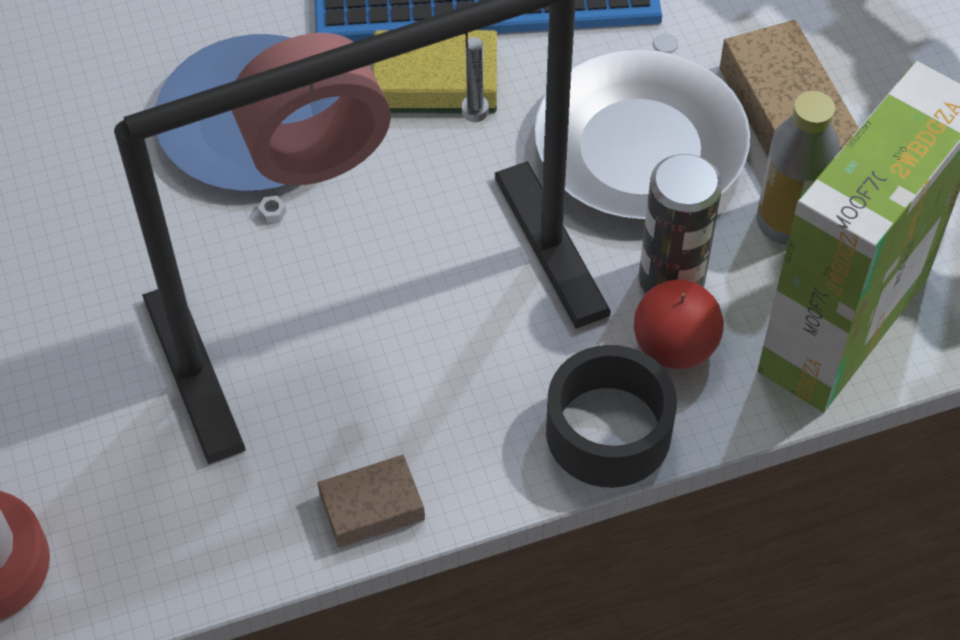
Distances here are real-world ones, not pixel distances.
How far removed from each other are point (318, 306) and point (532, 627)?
2.705 feet

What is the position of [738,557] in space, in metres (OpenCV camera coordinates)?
(0.311, 0.286, 2.198)

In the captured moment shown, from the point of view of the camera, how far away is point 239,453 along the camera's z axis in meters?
1.370

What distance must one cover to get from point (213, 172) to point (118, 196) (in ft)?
0.266

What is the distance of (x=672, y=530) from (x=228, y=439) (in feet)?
3.174

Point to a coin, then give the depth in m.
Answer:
(666, 43), 1.582 m

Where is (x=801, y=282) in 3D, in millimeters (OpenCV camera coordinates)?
(226, -26, 1282)

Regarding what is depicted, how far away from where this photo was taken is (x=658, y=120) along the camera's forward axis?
153.4cm

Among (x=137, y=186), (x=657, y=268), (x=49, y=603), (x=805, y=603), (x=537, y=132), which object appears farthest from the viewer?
(x=805, y=603)

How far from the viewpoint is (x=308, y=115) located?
60.58 inches

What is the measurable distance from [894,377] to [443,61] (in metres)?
0.456

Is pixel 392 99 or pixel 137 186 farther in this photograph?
pixel 392 99

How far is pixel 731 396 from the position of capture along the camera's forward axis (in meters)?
1.395

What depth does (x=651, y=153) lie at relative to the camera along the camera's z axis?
4.971 feet

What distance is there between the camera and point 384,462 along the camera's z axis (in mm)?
1341

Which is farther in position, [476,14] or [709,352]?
[709,352]

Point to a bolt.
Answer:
[474,83]

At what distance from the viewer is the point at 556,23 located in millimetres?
1233

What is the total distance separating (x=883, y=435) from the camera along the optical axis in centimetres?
228.7
